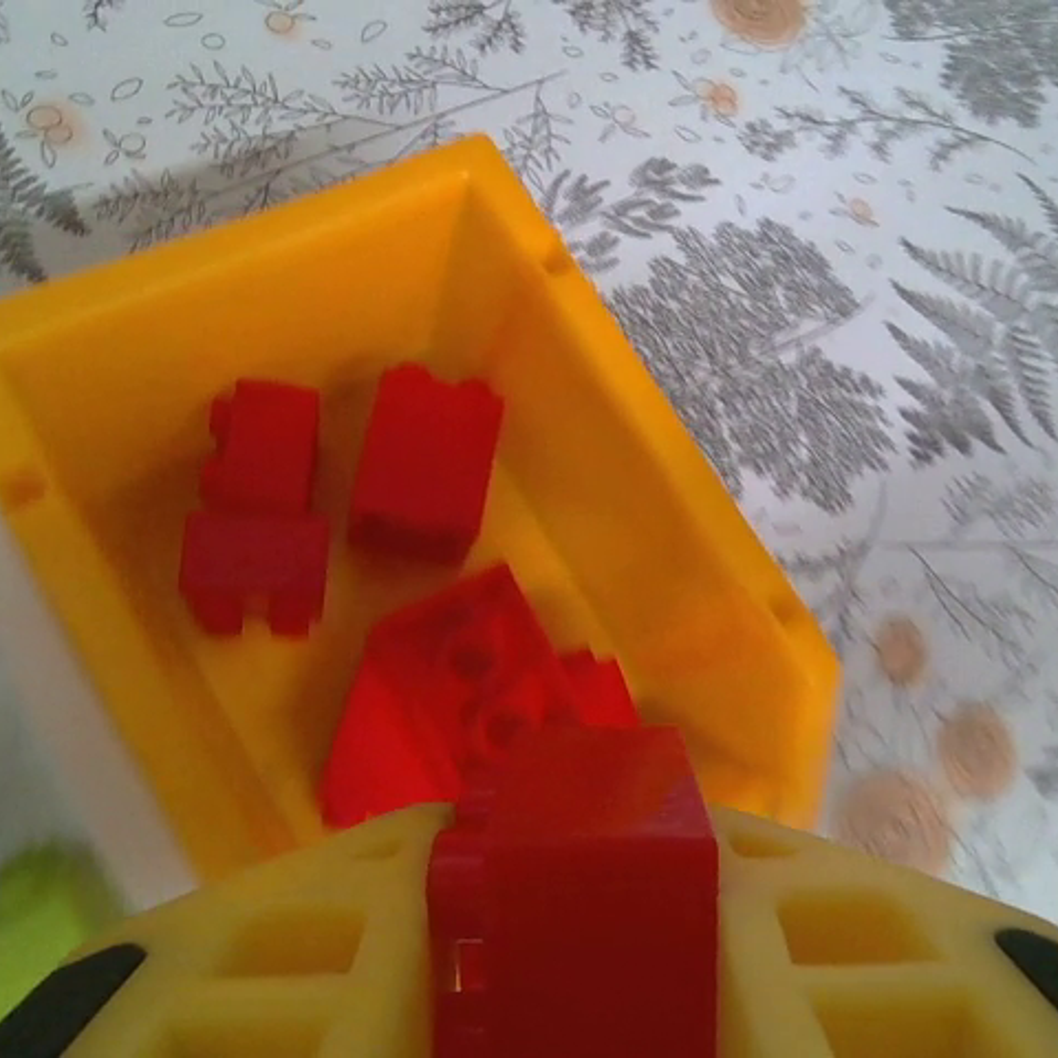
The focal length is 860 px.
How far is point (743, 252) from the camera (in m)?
0.296
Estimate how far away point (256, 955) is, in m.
0.071
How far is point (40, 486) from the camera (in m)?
0.145
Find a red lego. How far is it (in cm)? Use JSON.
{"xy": [435, 430], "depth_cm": 21.4}
